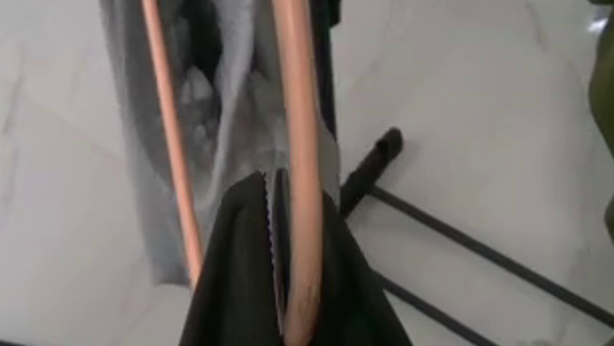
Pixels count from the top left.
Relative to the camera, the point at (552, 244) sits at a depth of 1.14 meters.
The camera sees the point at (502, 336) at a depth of 1.06 meters.
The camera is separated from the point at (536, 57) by 1.38 meters.
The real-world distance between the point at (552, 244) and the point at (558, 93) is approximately 0.33 meters.
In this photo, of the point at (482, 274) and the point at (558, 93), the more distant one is the point at (558, 93).
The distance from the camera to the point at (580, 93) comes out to 1.32 meters.
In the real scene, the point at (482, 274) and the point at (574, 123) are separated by 0.36 meters, point to point.
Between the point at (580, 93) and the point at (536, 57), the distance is 0.12 meters.
